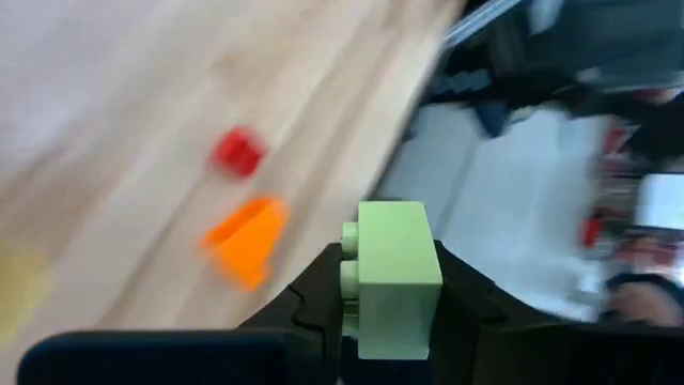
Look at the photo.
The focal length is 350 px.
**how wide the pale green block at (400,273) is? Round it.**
Somewhere near 2 cm.

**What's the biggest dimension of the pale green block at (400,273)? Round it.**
Best guess, 4 cm.

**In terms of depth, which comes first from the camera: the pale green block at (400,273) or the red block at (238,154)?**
The pale green block is nearer.

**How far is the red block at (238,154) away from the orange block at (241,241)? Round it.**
Roughly 7 cm.

